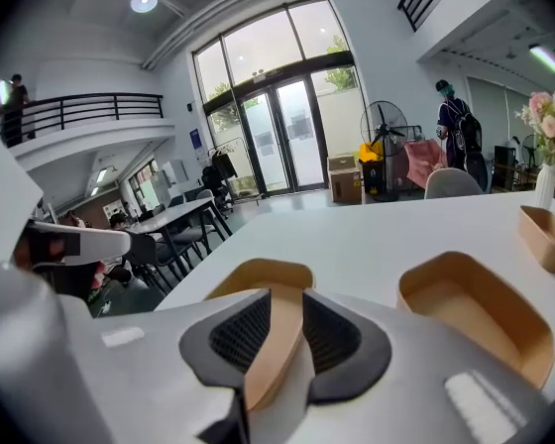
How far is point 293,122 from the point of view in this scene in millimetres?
2747

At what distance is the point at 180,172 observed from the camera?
3.680 metres

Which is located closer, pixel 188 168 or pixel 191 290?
pixel 191 290

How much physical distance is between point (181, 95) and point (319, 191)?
4.247 meters

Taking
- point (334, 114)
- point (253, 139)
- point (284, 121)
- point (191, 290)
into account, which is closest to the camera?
point (191, 290)

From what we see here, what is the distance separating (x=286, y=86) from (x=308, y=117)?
821mm

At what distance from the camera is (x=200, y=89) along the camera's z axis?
280.1 centimetres

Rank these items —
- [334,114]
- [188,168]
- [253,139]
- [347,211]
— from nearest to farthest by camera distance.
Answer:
[347,211]
[334,114]
[253,139]
[188,168]

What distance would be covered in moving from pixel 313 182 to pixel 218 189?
2086 mm

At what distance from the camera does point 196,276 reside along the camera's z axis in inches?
11.37

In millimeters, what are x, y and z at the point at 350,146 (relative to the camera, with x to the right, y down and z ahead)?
(1470, -1536, 2624)

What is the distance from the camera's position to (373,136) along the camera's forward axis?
2251 millimetres

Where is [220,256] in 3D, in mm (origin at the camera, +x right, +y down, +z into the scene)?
(-133, 80, 336)

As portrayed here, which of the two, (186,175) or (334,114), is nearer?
(334,114)

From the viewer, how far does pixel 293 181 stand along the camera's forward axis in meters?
3.363

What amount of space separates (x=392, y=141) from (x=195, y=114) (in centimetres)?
422.3

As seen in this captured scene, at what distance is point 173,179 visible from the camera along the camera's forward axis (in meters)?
3.608

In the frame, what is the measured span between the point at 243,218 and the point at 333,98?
2982 mm

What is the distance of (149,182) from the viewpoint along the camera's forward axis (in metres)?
4.276

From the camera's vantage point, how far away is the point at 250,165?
344.0 cm

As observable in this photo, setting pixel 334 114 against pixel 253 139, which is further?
pixel 253 139

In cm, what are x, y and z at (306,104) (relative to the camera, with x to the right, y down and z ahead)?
(56.7, -236.8, 249.1)

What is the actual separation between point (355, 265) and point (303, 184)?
3311 mm
